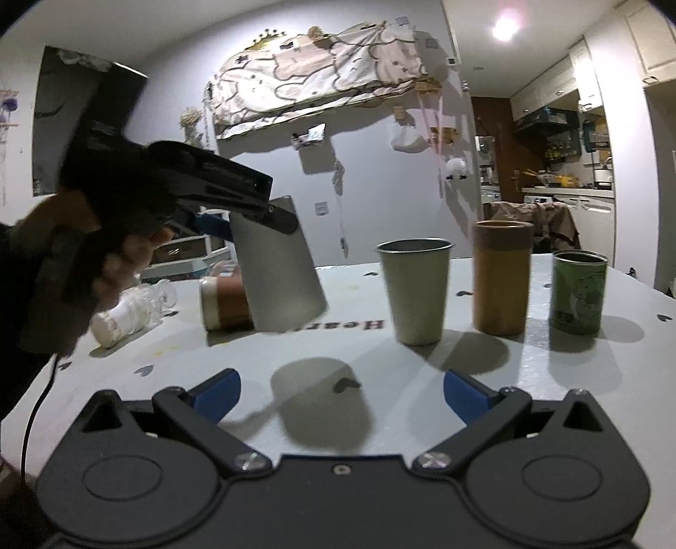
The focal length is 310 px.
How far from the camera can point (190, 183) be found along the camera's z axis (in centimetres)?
15.0

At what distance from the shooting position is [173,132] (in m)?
1.26

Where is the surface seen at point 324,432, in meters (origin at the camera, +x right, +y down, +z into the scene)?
(-0.015, 0.100, 0.212)

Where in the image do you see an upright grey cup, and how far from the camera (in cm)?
(416, 291), 30.1 cm

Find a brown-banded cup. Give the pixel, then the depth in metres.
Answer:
(223,305), 0.398 metres

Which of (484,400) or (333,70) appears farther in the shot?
(333,70)

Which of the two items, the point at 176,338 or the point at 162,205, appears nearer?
the point at 162,205

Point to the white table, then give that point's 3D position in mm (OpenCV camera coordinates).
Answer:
[422, 380], at (67, 75, 261)

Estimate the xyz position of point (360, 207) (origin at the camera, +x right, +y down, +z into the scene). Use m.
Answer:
(0.064, -0.352, 1.262)

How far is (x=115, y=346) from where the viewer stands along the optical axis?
39.9cm

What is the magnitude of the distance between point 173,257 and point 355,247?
79.5cm

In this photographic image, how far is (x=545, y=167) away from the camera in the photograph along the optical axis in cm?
276.6

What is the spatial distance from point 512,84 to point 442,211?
2254mm

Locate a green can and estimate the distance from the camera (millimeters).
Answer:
[578, 293], 268 millimeters

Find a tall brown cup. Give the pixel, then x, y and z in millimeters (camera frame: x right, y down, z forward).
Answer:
(502, 277), at (163, -17, 297)

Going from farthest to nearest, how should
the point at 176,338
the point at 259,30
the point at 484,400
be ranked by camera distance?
the point at 259,30 → the point at 176,338 → the point at 484,400

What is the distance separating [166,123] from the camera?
4.100 ft

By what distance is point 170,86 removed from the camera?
118.6 centimetres

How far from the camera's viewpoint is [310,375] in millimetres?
292

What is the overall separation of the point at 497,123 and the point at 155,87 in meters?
3.19

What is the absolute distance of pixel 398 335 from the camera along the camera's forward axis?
0.34 m

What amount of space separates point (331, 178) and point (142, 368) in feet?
3.60
